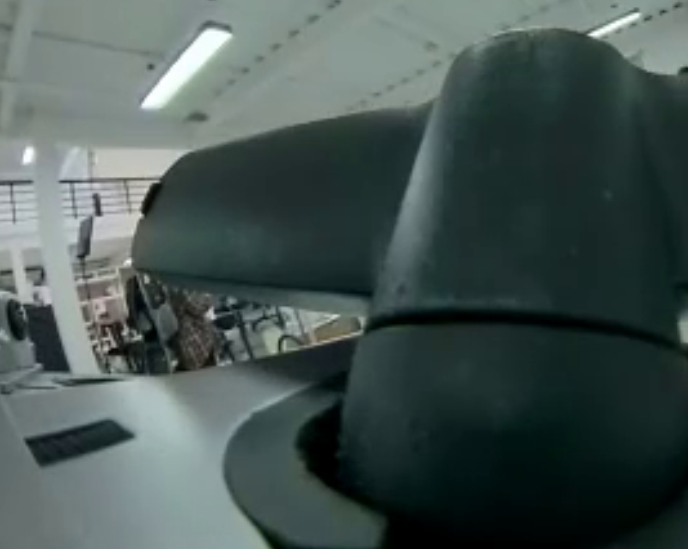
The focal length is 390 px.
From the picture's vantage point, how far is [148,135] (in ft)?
13.43

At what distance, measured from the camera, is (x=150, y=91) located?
279.7 cm

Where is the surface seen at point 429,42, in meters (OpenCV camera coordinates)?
(0.732, -2.297, 3.416)

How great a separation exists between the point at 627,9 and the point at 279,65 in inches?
149.01

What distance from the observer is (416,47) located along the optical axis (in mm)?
3485

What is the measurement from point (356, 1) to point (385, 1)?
0.869 feet

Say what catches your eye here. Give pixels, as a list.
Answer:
- floor nozzle (550, 212)

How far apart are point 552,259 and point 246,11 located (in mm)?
3102

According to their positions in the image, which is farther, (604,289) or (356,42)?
(356,42)

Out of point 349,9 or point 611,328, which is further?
point 349,9

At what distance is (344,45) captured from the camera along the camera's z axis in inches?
126.35

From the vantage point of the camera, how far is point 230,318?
13.208 feet

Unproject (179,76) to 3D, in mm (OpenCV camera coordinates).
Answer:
(-1255, -1275, 2640)

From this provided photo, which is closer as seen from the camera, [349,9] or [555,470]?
[555,470]

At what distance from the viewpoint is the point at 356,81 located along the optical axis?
13.395 ft

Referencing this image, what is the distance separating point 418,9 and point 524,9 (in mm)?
1225

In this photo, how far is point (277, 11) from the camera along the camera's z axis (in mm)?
2538

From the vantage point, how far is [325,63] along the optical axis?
351.4cm
